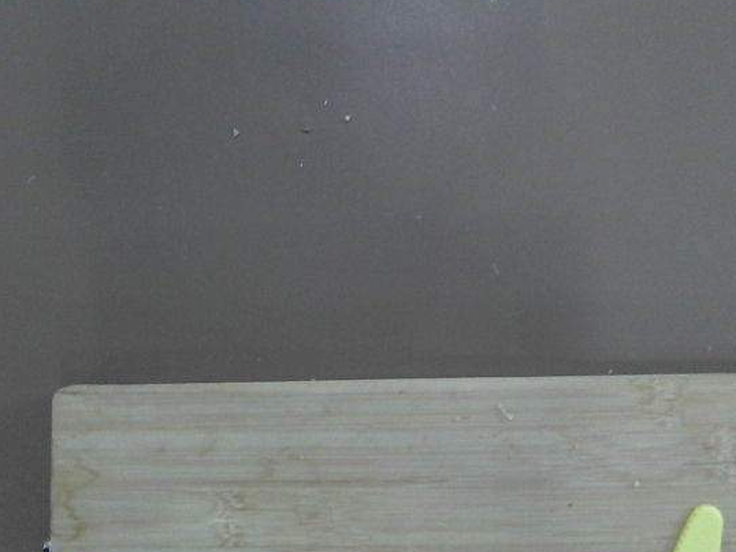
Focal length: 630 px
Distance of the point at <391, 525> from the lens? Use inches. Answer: 10.1 inches.
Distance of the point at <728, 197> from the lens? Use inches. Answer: 11.0 inches.
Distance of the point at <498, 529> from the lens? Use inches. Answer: 10.1 inches.
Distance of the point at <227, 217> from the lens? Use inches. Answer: 11.1 inches.
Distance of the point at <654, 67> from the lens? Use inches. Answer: 11.2 inches.
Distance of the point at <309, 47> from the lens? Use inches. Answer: 11.3 inches.
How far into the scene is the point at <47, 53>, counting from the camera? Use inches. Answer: 11.3 inches.
